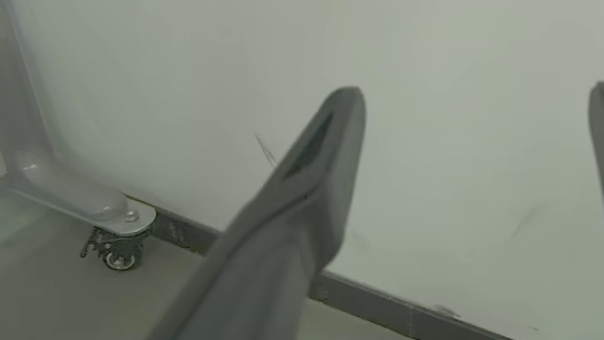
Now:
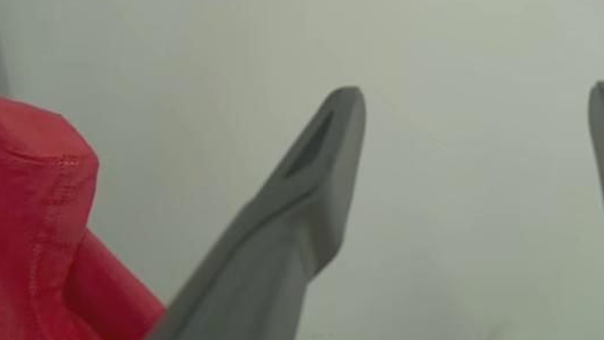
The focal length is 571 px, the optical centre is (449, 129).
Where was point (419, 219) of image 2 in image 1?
[446, 90]
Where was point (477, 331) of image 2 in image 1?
[508, 218]
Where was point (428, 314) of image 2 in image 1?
[454, 198]
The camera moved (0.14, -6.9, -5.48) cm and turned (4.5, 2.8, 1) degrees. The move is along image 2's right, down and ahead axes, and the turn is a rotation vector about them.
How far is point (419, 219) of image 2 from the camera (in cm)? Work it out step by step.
In image 1: (446, 90)
Lens distortion: small
Corrected for the turn = (446, 90) rotated by (-4.5, -2.8, -1) degrees = (418, 135)
Disparity in y = 135 - 219 = -84 px
Pixels from centre = 135 - 129 = 6 px
Depth = (focal length * move down - pixels from centre * move ahead) / disparity = (571 * (-6.9) - 6 * (-5.48)) / (-84) = (-3939.9 - (-32.88)) / (-84) = -3907.02 / (-84) = 46.5 cm
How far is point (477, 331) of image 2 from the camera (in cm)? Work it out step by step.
In image 1: (508, 218)
Lens distortion: small
Corrected for the turn = (508, 218) rotated by (-4.5, -2.8, -1) degrees = (483, 263)
Disparity in y = 263 - 331 = -68 px
Pixels from centre = 263 - 129 = 134 px
Depth = (focal length * move down - pixels from centre * move ahead) / disparity = (571 * (-6.9) - 134 * (-5.48)) / (-68) = (-3939.9 - (-734.32)) / (-68) = -3205.58 / (-68) = 47.1 cm
